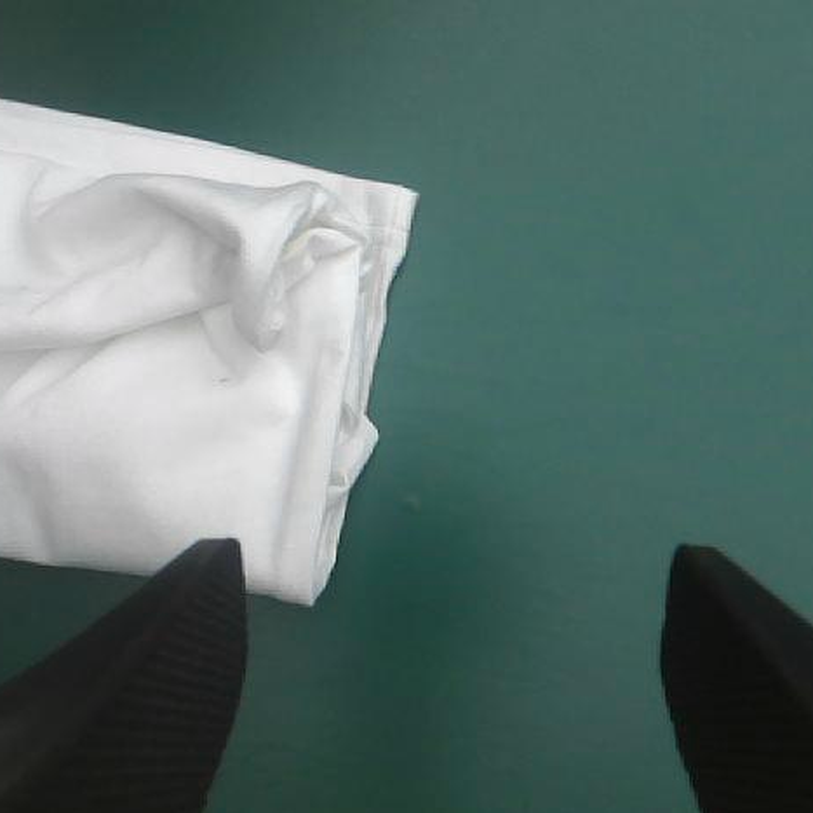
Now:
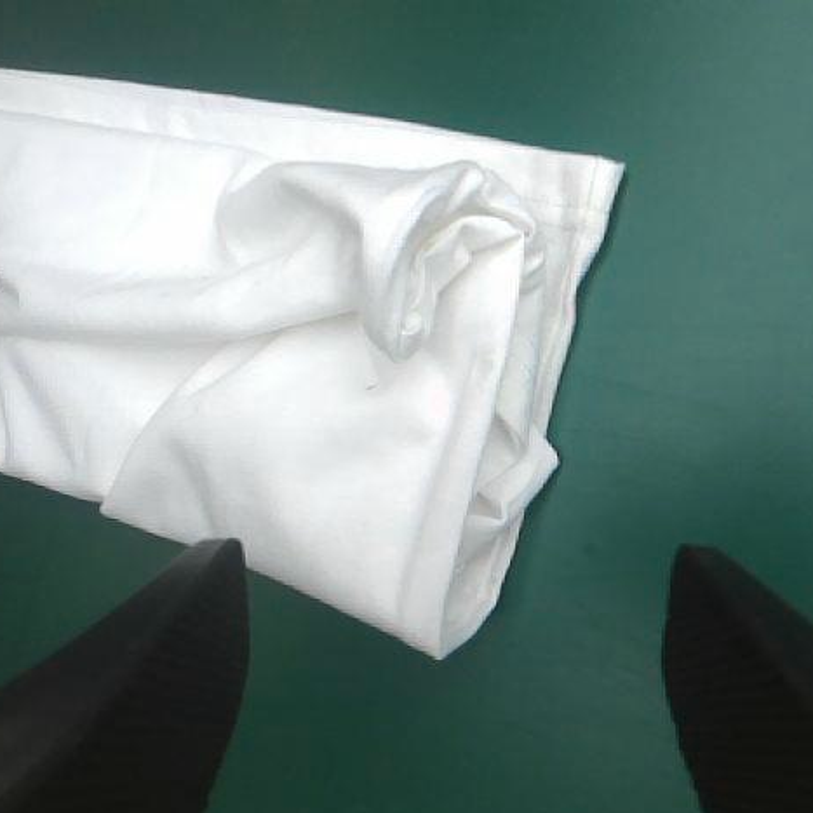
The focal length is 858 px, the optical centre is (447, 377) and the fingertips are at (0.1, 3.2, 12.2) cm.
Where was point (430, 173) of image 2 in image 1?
[287, 190]
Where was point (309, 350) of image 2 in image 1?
[153, 351]
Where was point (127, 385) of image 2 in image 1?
out of view
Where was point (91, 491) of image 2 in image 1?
out of view
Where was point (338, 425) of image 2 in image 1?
[196, 416]
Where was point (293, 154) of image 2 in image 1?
[108, 170]
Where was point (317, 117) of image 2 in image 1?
[121, 130]
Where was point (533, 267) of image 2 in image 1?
[364, 272]
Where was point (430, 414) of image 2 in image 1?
[282, 399]
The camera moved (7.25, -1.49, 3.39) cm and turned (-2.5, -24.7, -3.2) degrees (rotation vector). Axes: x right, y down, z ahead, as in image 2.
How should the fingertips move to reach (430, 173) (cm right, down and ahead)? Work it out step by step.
Match in image 1: (287, 190)
Lens distortion: small
Corrected for the turn = (287, 190) rotated by (2.5, 24.7, 3.2) degrees = (676, 148)
Shift in x = 676 - 430 = 246 px
Pixels from centre = 676 - 447 = 229 px
Depth = (focal length * move right - pixels from centre * move ahead) / shift = (858 * 7.25 - 229 * 3.39) / 246 = (6220.5 - 776.31) / 246 = 5444.19 / 246 = 22.1 cm
Right of the camera = (x - centre x) * depth / focal length = (430 - 447) * 22.1 / 858 = -0.4 cm
Down from the camera = (y - centre y) * depth / focal length = (173 - 377) * 22.1 / 858 = -5.3 cm
From the fingertips = (right, down, depth) - fingertips = (-0.4, -5.3, 22.1) - (0.1, 3.2, 12.2) = (-0.5, -8.5, 9.9) cm
Between the fingers? no
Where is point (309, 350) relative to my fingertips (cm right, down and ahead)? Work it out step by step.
Match in image 1: (153, 351)
Lens distortion: small
Corrected for the turn = (153, 351) rotated by (2.5, 24.7, 3.2) degrees = (536, 310)
Shift in x = 536 - 309 = 227 px
Pixels from centre = 536 - 447 = 89 px
Depth = (focal length * move right - pixels from centre * move ahead) / shift = (858 * 7.25 - 89 * 3.39) / 227 = (6220.5 - 301.71) / 227 = 5918.79 / 227 = 26.1 cm
Right of the camera = (x - centre x) * depth / focal length = (309 - 447) * 26.1 / 858 = -4.2 cm
Down from the camera = (y - centre y) * depth / focal length = (350 - 377) * 26.1 / 858 = -0.8 cm
From the fingertips = (right, down, depth) - fingertips = (-4.2, -0.8, 26.1) - (0.1, 3.2, 12.2) = (-4.3, -4.0, 13.9) cm
Between the fingers? no
